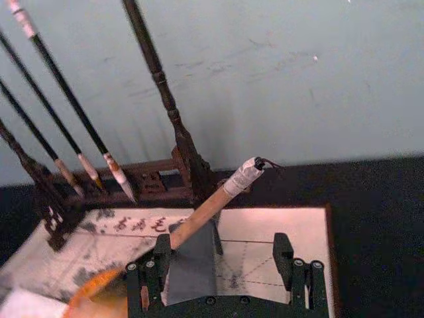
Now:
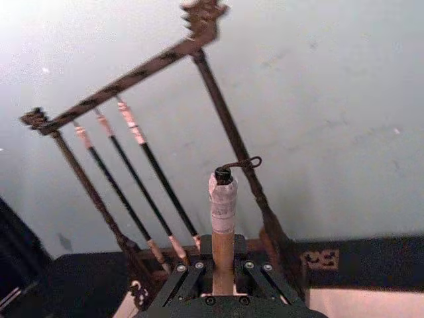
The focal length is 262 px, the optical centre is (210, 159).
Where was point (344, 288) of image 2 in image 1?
[251, 207]
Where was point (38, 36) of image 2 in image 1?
out of view
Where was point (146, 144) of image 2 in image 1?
[37, 37]
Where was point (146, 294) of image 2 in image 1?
[60, 219]
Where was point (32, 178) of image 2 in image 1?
out of view
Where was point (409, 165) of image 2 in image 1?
[323, 95]
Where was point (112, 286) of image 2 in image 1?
[27, 216]
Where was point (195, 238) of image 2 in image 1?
[106, 156]
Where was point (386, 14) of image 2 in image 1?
out of view
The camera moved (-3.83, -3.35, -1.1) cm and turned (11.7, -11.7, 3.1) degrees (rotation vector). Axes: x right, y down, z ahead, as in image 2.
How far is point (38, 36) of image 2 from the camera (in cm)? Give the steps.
In image 1: out of view, so can't triangulate
Estimated depth ~ 45.0 cm
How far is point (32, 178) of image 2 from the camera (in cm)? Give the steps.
In image 1: out of view, so can't triangulate
Estimated depth ~ 70.5 cm
